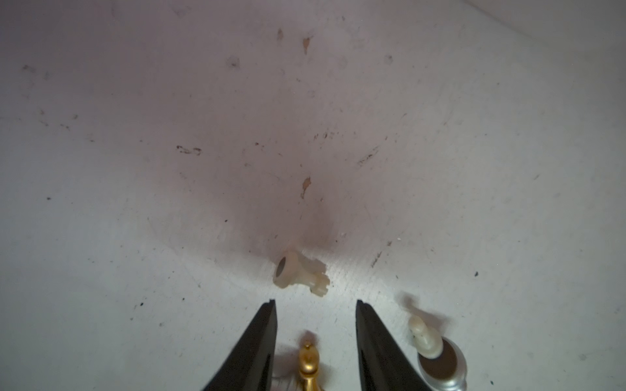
- Is it wrong to say that the white rook sits left of the white pawn from the camera's point of view?
A: no B: yes
- A
- If paper is unrolled rightward across the image from beyond both, which of the white rook or the white pawn vanishes under it first?
A: the white rook B: the white pawn
- A
